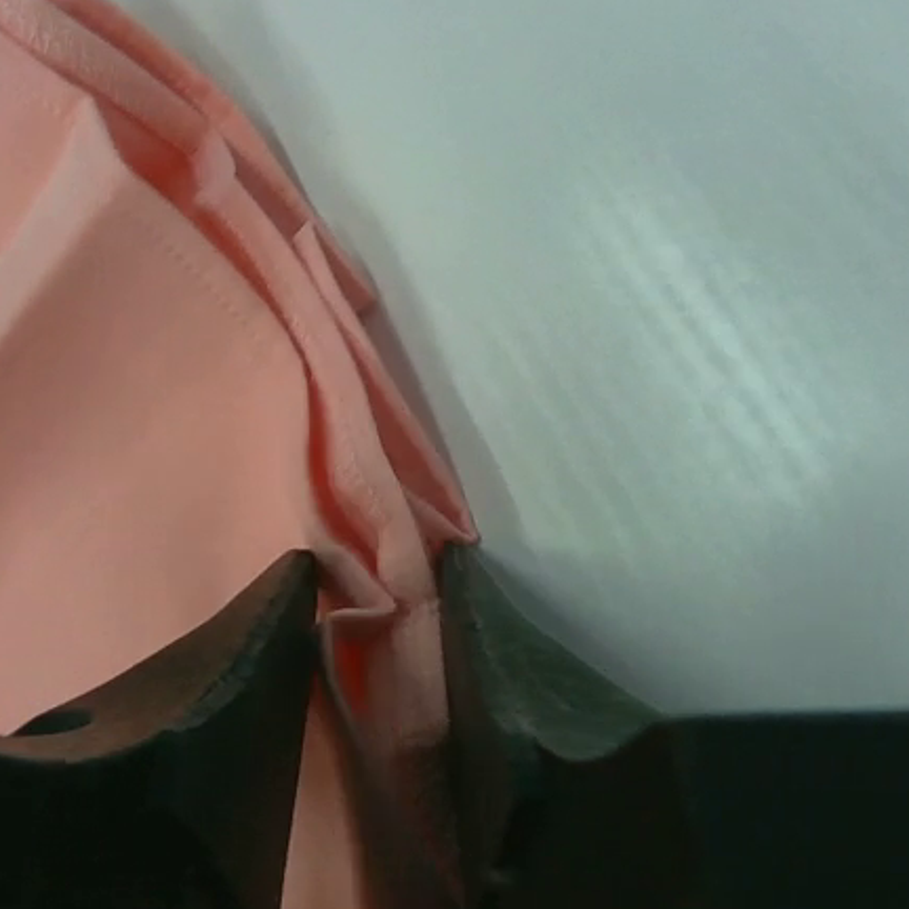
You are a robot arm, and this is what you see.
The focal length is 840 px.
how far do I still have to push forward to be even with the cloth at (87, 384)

4.6 cm

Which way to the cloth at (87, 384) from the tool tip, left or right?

left

